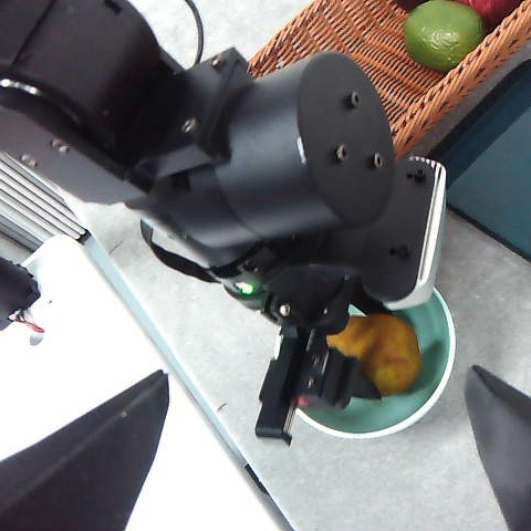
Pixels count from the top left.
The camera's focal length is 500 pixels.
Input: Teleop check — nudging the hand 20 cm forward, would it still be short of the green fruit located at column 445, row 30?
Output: yes
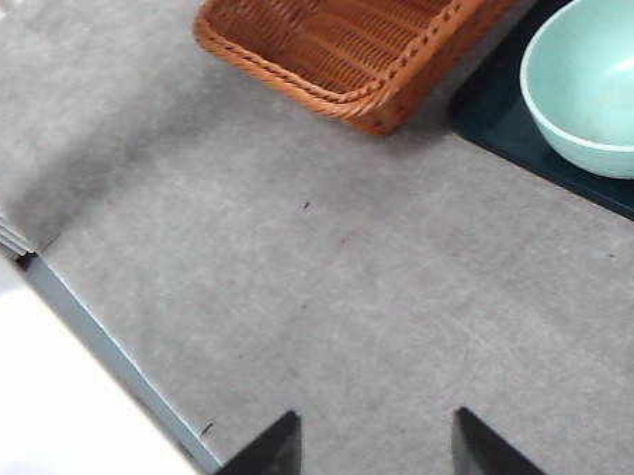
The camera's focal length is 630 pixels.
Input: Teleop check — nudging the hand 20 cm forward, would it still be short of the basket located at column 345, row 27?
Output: yes
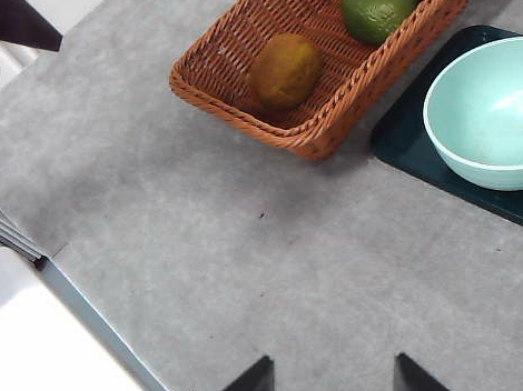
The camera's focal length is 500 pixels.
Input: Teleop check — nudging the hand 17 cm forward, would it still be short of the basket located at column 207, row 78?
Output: yes
